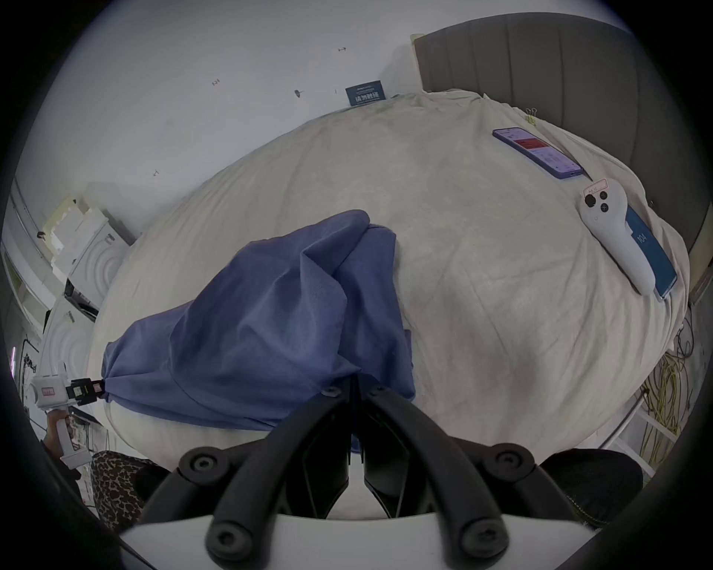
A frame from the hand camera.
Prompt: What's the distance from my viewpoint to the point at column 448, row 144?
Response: 10.3 inches.

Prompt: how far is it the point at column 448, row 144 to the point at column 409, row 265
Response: 9.7 inches.

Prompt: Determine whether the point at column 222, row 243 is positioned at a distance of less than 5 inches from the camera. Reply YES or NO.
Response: NO.

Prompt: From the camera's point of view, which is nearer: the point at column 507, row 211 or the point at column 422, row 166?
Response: The point at column 507, row 211.

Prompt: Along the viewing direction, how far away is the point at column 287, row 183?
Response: 13.5 inches.

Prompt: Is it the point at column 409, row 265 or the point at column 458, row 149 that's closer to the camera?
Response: The point at column 409, row 265.

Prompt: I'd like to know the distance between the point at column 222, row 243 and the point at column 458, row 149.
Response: 15.7 inches.

